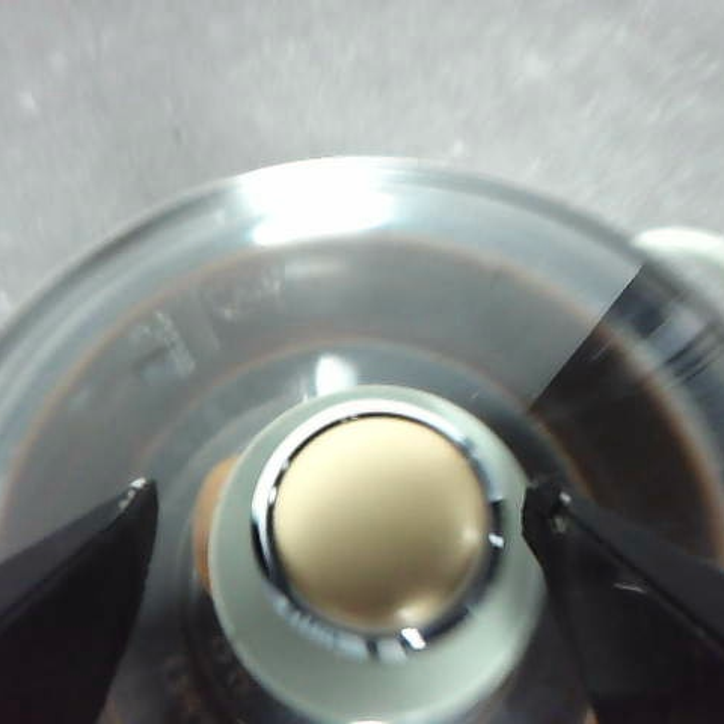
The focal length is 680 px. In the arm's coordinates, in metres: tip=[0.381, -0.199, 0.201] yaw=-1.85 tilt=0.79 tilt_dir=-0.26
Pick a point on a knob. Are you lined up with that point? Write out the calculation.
Knob: pixel (380, 530)
Going straight down, the gripper lands at: (344, 501)
Offset right in the image ~ 0.007 m
Offset up in the image ~ -0.007 m
Image right, in the arm's axes = (cos(yaw), sin(yaw)) = (cos(-1.85), sin(-1.85)) = (-0.276, -0.961)
Image up, in the arm's axes = (-sin(yaw), cos(yaw)) = (0.961, -0.276)
Move = offset right * image right + offset up * image up = 0.007 * (-0.276, -0.961) + (-0.007) * (0.961, -0.276) = (-0.009, -0.005) m
Target = tip + move = (0.381, -0.199) + (-0.009, -0.005) = (0.372, -0.204) m
Distance to move = sqrt((-0.009)**2 + (-0.005)**2) = 0.010 m
Lined up (within 0.02 m)? 0.010 < 0.02, so yes
